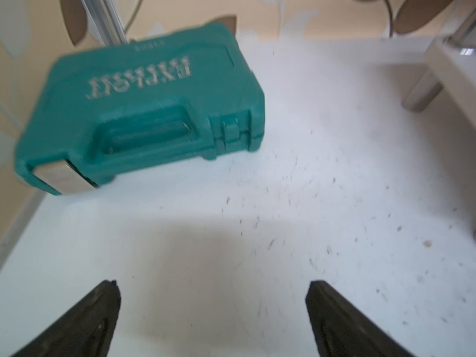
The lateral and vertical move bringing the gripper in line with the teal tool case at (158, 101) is 56 millimetres to the left and 63 millimetres up.
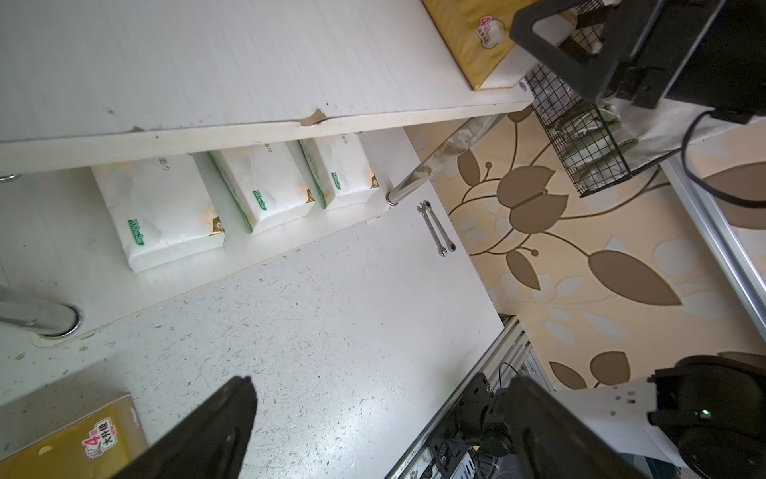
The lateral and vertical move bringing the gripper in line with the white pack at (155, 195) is 236 millimetres to the left and 1 millimetre up.
